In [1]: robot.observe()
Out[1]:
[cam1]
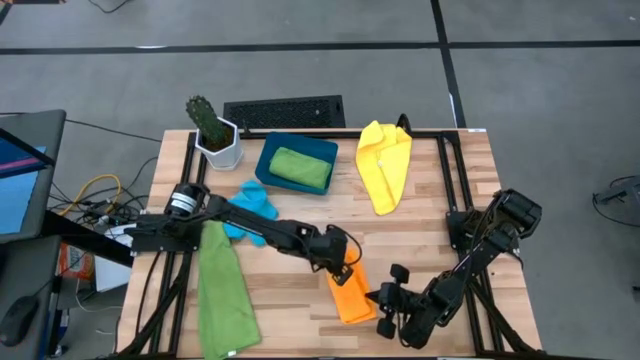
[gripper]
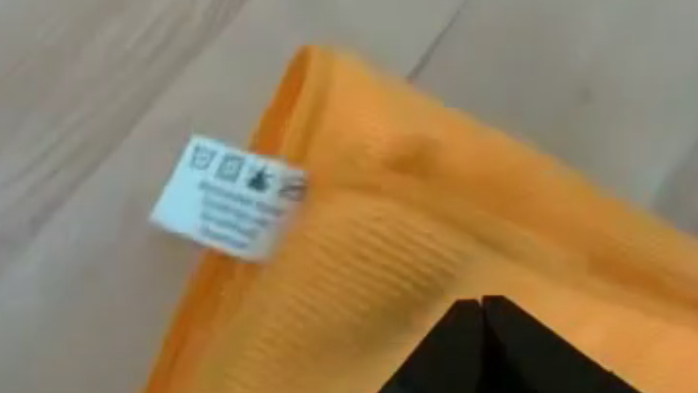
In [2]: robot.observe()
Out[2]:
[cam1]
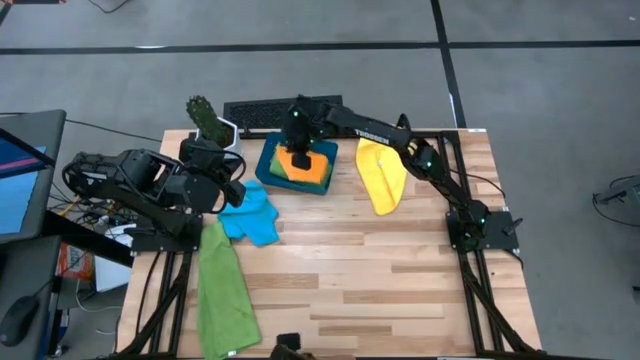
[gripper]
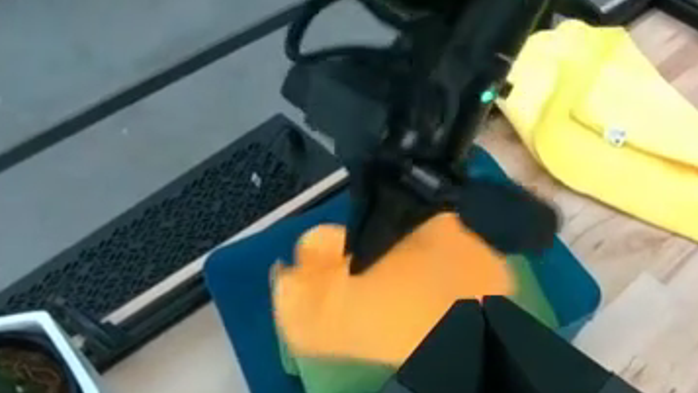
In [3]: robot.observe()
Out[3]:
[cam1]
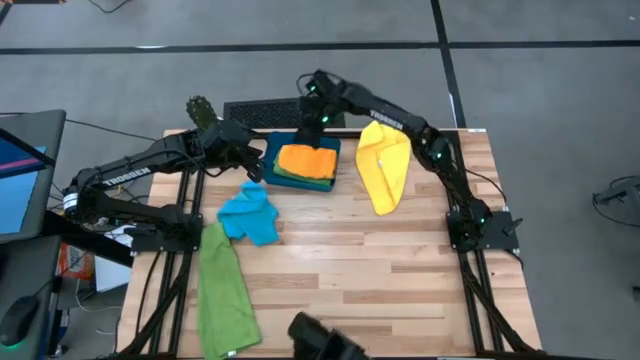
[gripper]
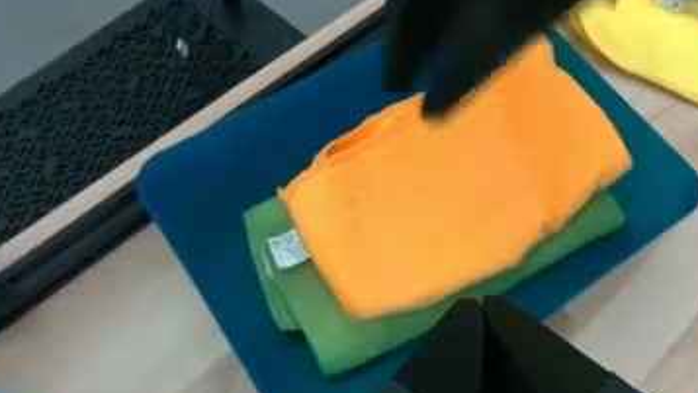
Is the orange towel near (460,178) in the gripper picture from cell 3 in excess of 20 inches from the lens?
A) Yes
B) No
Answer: B
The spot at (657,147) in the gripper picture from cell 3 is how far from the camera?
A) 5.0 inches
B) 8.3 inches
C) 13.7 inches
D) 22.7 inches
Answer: C
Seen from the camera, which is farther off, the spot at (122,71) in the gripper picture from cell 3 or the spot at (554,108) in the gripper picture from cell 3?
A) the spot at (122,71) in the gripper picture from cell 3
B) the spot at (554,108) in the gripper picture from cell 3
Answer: A
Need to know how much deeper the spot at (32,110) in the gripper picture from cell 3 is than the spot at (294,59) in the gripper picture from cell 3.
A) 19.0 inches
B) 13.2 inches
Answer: B
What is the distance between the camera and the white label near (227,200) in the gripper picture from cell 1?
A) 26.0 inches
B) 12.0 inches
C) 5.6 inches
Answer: C
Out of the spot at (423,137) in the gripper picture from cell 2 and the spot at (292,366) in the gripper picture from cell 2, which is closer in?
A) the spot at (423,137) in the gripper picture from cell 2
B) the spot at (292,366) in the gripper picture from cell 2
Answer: A
